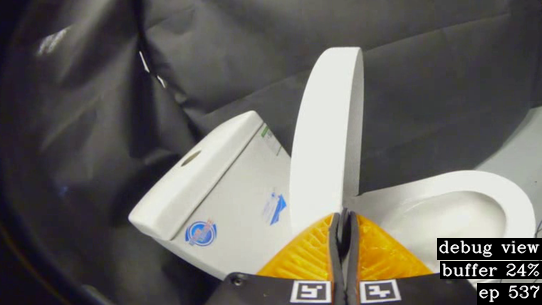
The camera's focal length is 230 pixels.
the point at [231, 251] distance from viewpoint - 31 centimeters
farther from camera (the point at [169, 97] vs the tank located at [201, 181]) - The point at [169, 97]
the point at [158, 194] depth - 32 centimeters
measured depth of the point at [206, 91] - 65 centimeters
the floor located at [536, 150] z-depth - 49 centimeters
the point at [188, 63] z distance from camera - 61 centimeters
